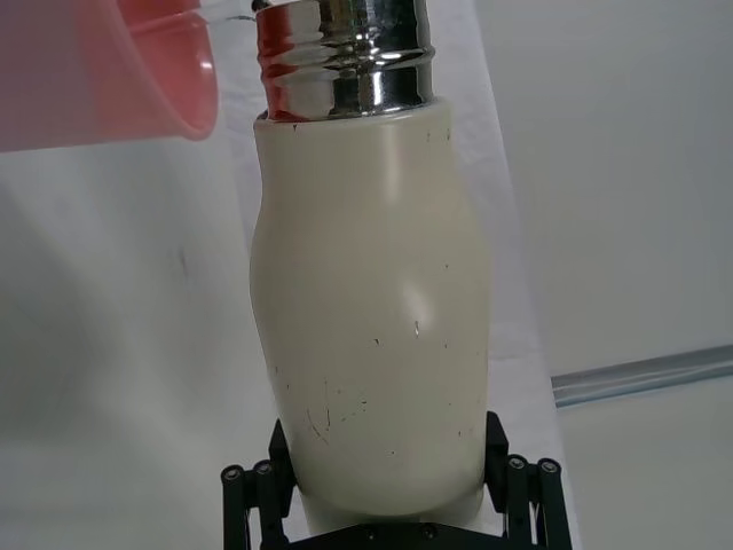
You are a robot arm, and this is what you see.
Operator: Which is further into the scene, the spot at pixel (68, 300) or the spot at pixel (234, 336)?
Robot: The spot at pixel (234, 336)
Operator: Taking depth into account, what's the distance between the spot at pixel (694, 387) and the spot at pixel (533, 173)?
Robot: About 43.2 cm
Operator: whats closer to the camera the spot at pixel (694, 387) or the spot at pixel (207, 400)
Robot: The spot at pixel (207, 400)
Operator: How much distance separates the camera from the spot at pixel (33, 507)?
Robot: About 14.4 cm
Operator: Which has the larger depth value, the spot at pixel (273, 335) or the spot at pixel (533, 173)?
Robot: The spot at pixel (533, 173)
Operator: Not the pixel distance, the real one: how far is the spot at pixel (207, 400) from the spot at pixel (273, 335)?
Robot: About 20.2 cm
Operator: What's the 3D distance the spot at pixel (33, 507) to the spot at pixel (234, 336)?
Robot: About 23.2 cm
